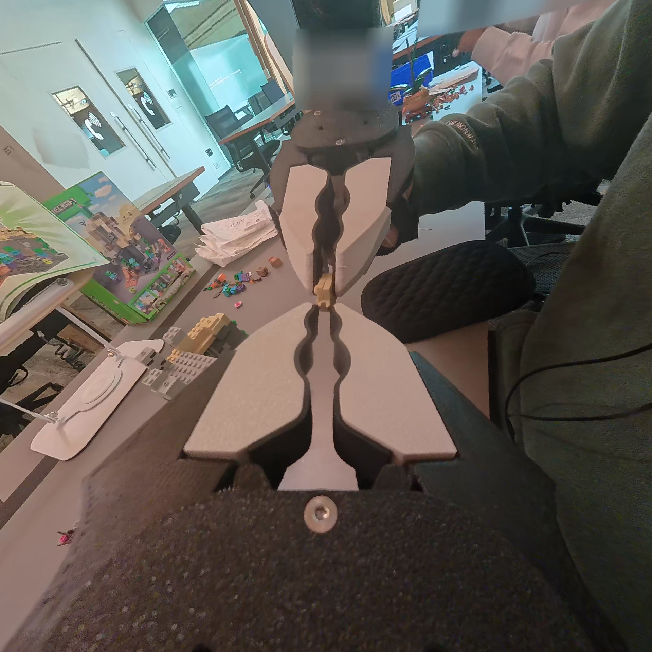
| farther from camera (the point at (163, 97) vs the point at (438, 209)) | point at (163, 97) |
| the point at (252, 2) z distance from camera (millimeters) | 773 |
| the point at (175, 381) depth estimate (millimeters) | 242 |
